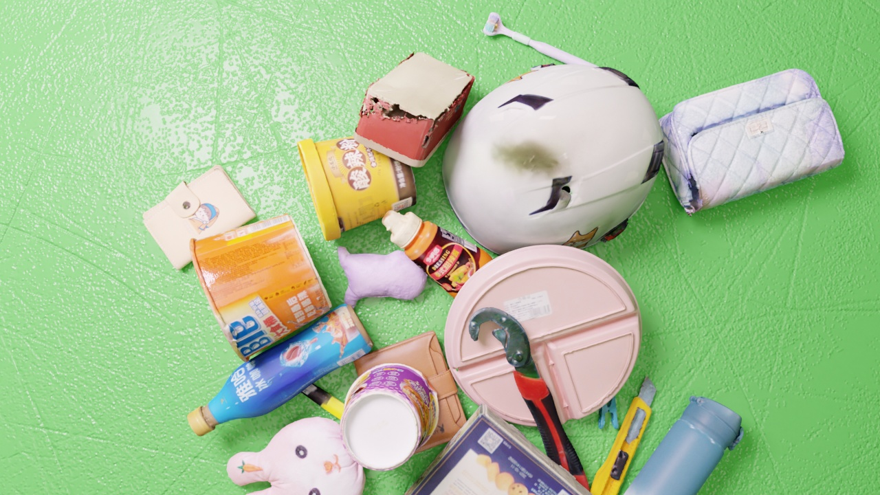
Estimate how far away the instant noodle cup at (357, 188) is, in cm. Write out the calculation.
Endpoints: (311, 199), (411, 168)
Actual size ≈ 12.1 cm
Size in pixels = √((411 - 311)² + (199 - 168)²) = 105 px
Focal length ≈ 630 px
Distance from the camera = focal length · actual size / size in pixels = 630 · 12.1 / 105 = 72.6 cm
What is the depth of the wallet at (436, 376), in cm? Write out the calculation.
Endpoints: (393, 344), (433, 447)
Actual size ≈ 13.2 cm
Size in pixels = √((433 - 393)² + (447 - 344)²) = 110 px
Distance from the camera = focal length · actual size / size in pixels = 630 · 13.2 / 110 = 75.6 cm
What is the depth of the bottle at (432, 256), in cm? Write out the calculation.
Endpoints: (389, 211), (469, 277)
Actual size ≈ 12.0 cm
Size in pixels = √((469 - 389)² + (277 - 211)²) = 104 px
Distance from the camera = focal length · actual size / size in pixels = 630 · 12.0 / 104 = 72.7 cm
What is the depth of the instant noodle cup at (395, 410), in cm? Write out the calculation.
Endpoints: (387, 363), (387, 470)
Actual size ≈ 11.7 cm
Size in pixels = 470 - 363 = 107 px
Distance from the camera = focal length · actual size / size in pixels = 630 · 11.7 / 107 = 68.9 cm
